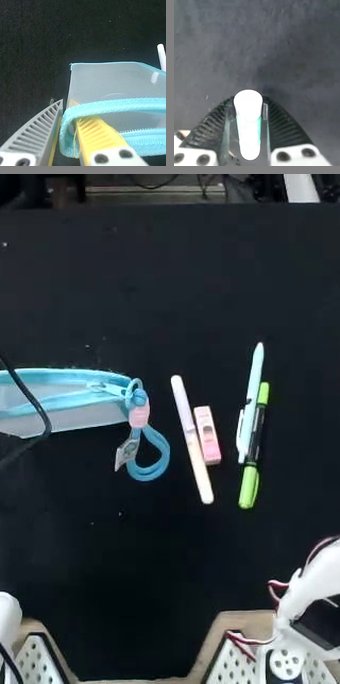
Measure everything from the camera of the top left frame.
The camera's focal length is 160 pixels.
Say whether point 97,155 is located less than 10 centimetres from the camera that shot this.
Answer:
yes
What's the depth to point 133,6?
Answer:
30.7 centimetres
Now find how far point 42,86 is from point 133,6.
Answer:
23.5 centimetres
